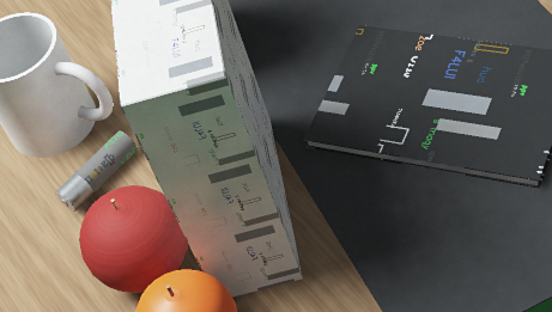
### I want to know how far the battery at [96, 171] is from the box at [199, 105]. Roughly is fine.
roughly 25cm

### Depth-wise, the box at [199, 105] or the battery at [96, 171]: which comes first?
the box

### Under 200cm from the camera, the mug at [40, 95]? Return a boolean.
true

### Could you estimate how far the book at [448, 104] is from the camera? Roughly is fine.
roughly 88cm

